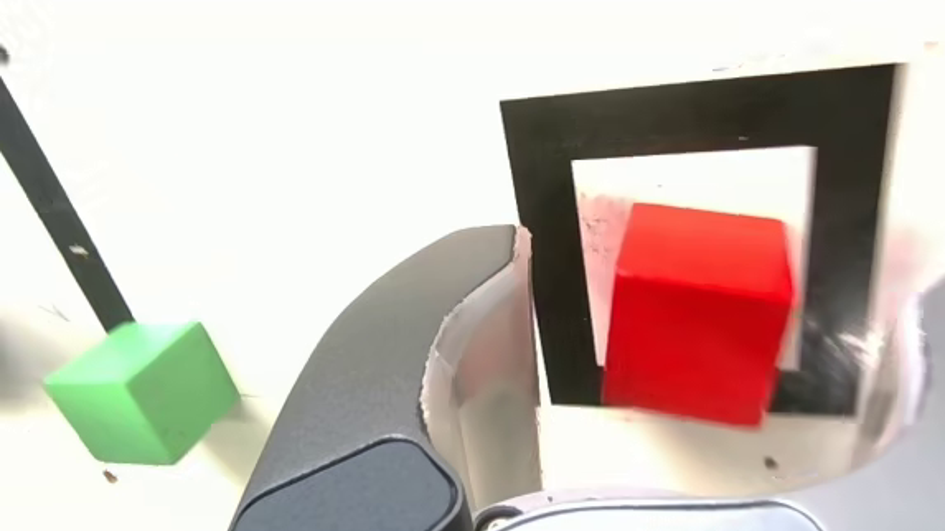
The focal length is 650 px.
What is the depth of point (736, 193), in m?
0.170
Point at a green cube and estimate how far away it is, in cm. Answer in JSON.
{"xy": [142, 388], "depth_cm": 22.4}
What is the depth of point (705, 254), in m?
0.155
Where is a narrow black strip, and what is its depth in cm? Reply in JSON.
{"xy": [58, 210], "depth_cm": 23.8}
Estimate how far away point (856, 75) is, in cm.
14.9
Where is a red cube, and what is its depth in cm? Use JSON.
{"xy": [696, 307], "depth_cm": 14.7}
